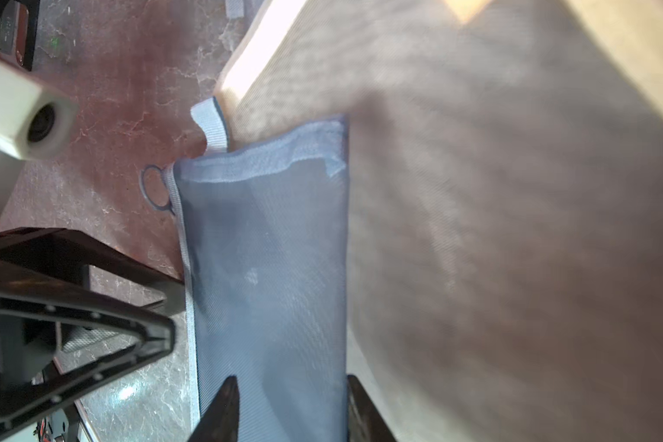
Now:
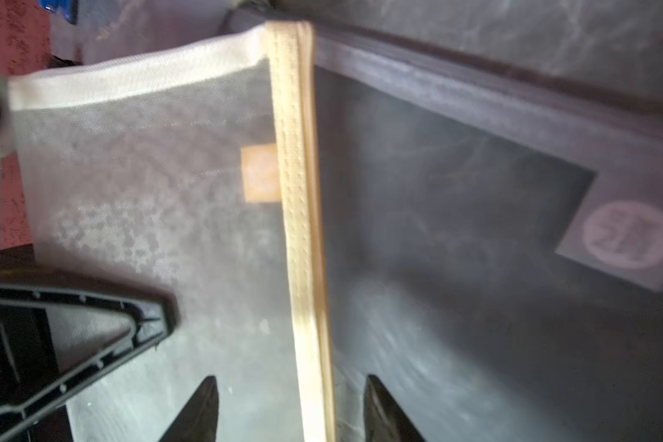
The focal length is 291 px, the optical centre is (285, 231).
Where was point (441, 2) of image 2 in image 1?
out of view
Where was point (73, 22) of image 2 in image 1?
out of view
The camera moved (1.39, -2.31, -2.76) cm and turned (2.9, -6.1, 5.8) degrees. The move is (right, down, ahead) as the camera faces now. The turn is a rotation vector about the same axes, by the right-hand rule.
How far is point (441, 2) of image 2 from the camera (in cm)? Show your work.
Match in image 1: out of view, so can't triangulate
Estimated depth ≈ 10.0 cm
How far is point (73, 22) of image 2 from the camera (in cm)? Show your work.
Match in image 1: out of view, so can't triangulate
Estimated depth ≈ 35.4 cm
